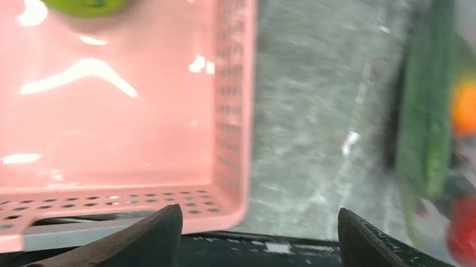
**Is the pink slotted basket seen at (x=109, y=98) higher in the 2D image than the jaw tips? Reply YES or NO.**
YES

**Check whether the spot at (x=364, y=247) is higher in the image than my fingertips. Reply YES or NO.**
NO

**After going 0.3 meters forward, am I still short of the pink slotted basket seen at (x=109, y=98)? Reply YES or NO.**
NO

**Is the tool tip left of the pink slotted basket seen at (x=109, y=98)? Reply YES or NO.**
NO

